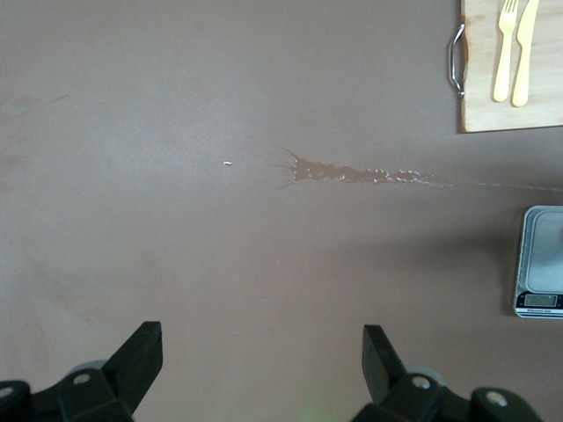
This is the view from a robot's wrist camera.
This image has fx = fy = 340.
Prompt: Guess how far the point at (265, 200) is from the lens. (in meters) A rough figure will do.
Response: 0.62 m

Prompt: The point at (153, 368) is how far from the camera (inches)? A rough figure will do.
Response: 6 in

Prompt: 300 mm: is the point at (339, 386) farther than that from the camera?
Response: yes

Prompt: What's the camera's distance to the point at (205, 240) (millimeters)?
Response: 634 mm

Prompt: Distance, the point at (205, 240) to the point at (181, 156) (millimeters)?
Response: 158 mm

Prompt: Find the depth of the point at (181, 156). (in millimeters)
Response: 613 mm

